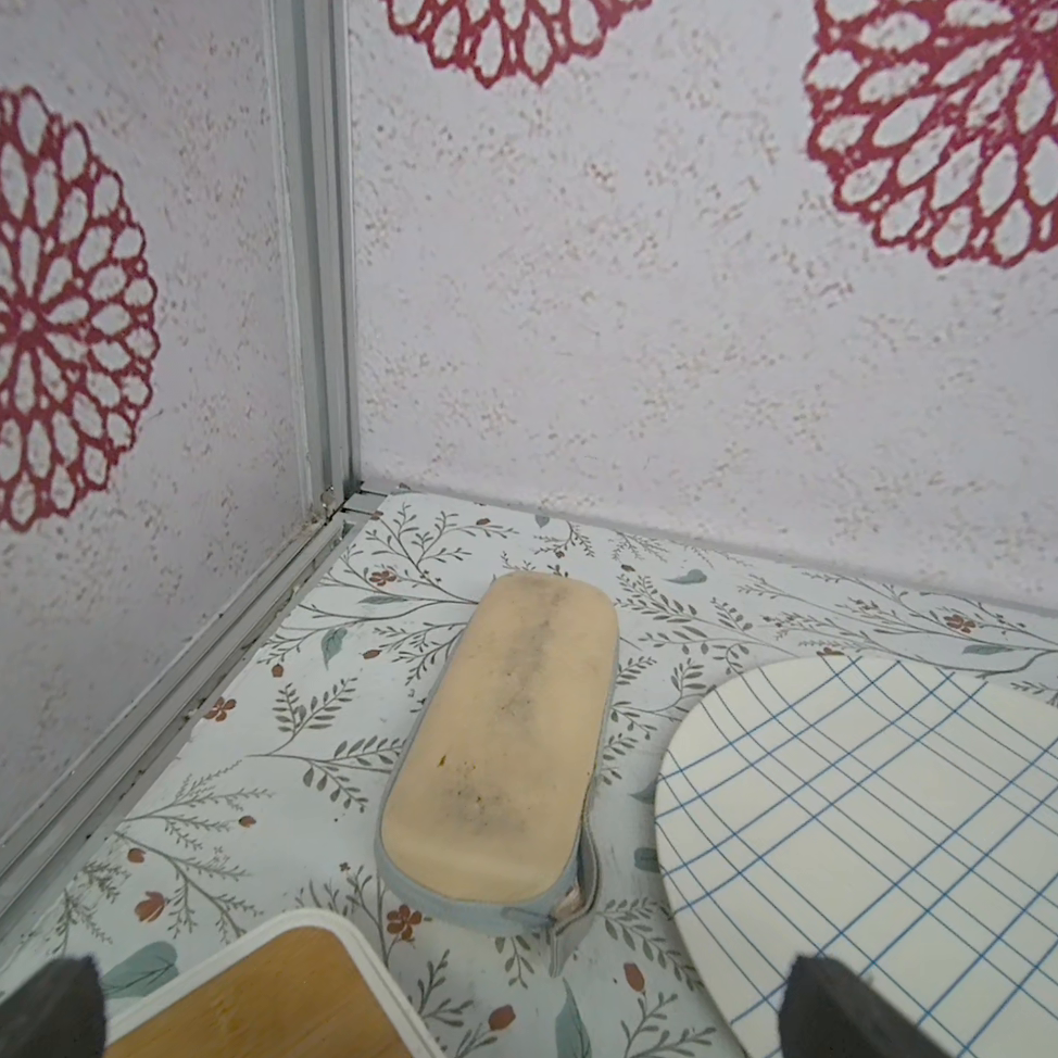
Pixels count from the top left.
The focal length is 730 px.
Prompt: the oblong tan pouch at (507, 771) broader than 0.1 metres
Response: no

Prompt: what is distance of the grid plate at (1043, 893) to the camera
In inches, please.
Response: 11 inches

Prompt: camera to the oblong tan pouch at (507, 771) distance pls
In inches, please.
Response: 11 inches

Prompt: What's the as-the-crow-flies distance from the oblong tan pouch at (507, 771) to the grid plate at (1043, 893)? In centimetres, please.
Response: 22 centimetres

